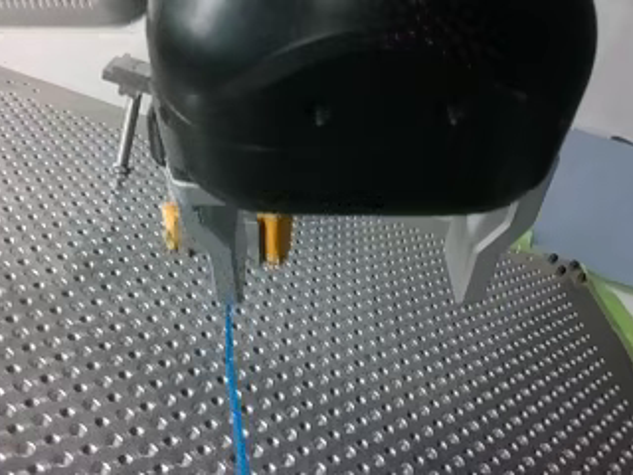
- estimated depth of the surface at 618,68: 1.305 m
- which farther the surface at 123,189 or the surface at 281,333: the surface at 123,189
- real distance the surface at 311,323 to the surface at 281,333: 0.035 m
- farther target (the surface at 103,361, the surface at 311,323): the surface at 311,323
